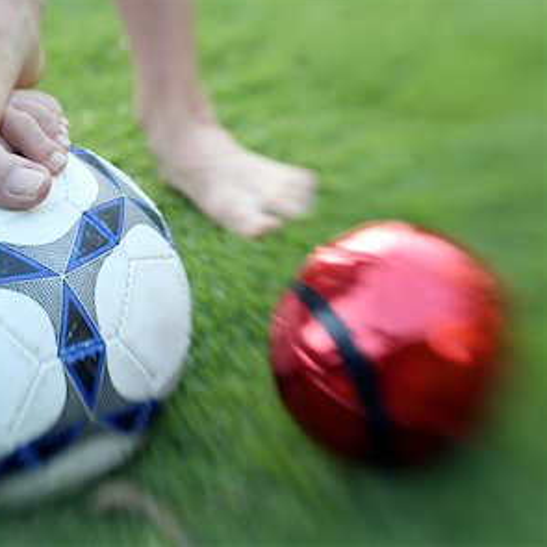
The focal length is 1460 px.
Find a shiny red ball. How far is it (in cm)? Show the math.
Location: (388, 343)
Edges: (334, 449), (440, 236)
Size in the image = sqrt((440 - 334)^2 + (449 - 236)^2) = 238 px
Actual size ≈ 14.6 cm
Depth = focal length * actual size / size in the image = 1460 * 14.6 / 238 = 89.6 cm
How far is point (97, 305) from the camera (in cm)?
81.7
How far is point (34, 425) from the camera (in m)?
0.854
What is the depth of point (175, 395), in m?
0.838
